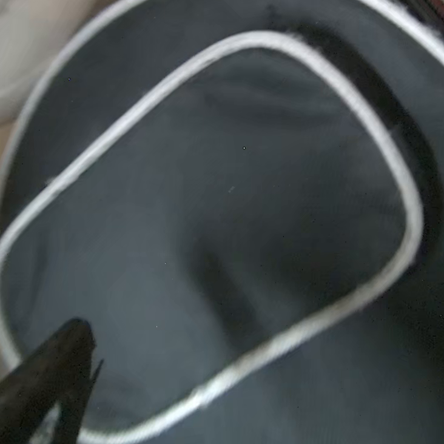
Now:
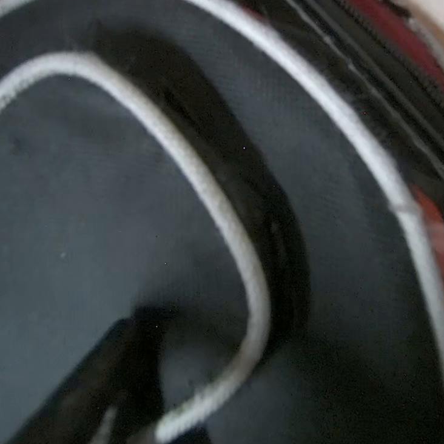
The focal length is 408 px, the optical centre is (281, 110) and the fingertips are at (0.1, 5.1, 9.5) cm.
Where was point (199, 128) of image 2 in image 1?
[371, 96]
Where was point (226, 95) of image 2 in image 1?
[383, 72]
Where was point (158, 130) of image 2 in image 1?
[350, 96]
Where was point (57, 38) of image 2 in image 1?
[229, 13]
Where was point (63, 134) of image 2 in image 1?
[249, 93]
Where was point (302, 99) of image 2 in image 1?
out of view
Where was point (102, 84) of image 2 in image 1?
[304, 58]
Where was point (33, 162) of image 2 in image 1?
[217, 111]
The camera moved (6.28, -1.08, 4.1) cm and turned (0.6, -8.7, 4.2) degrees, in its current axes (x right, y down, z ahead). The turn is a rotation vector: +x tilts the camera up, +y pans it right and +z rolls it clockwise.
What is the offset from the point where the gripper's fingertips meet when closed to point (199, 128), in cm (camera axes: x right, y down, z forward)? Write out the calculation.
Same point in image 1: (371, 96)
Lens distortion: small
Corrected for the turn = (371, 96) rotated by (-0.6, 8.7, -4.2) degrees = (437, 91)
Shift in x = 437 - 199 = 238 px
Pixels from centre = 437 - 281 = 156 px
Depth = (focal length × move right - pixels from centre × move ahead) / shift = (408 × 6.28 - 156 × 4.1) / 238 = (2562.24 - 639.6) / 238 = 1922.64 / 238 = 8.1 cm
Right of the camera = (x - centre x) × depth / focal length = (199 - 281) × 8.1 / 408 = -1.6 cm
Down from the camera = (y - centre y) × depth / focal length = (128 - 110) × 8.1 / 408 = 0.4 cm
Offset = (right, down, depth) - fingertips = (-1.6, 0.4, 8.1) - (0.1, 5.1, 9.5) = (-1.7, -4.7, -1.4) cm
Would closing now pinch that exact spot? no
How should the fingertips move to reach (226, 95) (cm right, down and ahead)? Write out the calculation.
Same point in image 1: (383, 72)
Lens distortion: small
Corrected for the turn = (383, 72) rotated by (-0.6, 8.7, -4.2) degrees = (449, 64)
Shift in x = 449 - 226 = 223 px
Pixels from centre = 449 - 281 = 168 px
Depth = (focal length × move right - pixels from centre × move ahead) / shift = (408 × 6.28 - 168 × 4.1) / 223 = (2562.24 - 688.8) / 223 = 1873.44 / 223 = 8.4 cm
Right of the camera = (x - centre x) × depth / focal length = (226 - 281) × 8.4 / 408 = -1.1 cm
Down from the camera = (y - centre y) × depth / focal length = (95 - 110) × 8.4 / 408 = -0.3 cm
Offset = (right, down, depth) - fingertips = (-1.1, -0.3, 8.4) - (0.1, 5.1, 9.5) = (-1.2, -5.4, -1.1) cm
Would closing now pinch that exact spot? no
